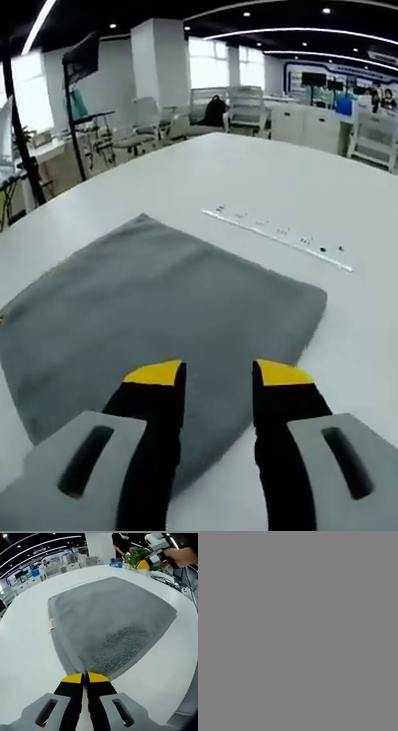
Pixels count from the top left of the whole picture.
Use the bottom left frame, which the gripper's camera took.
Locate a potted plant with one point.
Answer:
(137, 553)

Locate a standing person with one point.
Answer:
(118,539)

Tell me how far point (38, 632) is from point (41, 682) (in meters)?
0.129

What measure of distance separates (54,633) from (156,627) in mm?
237

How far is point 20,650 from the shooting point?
0.479ft

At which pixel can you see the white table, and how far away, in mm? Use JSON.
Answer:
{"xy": [17, 656], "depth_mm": 134}

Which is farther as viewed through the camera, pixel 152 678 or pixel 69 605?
pixel 69 605

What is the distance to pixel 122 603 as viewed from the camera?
24.1 centimetres

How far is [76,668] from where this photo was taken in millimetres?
124

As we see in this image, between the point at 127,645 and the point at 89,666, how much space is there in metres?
0.074

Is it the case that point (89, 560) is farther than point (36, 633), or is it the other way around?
point (89, 560)

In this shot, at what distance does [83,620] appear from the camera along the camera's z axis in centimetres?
19.9

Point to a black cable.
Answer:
(168, 583)

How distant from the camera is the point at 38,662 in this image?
0.131 m

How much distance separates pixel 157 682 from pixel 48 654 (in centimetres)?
20.1

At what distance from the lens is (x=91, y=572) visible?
0.612m

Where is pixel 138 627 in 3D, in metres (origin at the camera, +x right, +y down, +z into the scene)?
(0.084, -0.010, 0.175)

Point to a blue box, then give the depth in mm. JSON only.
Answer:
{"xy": [115, 565], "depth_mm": 782}

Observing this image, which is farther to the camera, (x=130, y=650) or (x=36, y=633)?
(x=36, y=633)

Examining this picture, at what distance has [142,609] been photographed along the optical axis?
220mm

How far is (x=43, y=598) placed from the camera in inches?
12.74

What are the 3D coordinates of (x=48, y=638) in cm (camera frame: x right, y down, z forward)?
(-10.9, 1.4, 16.8)

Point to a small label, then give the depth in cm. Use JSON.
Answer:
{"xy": [51, 624], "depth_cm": 19.9}
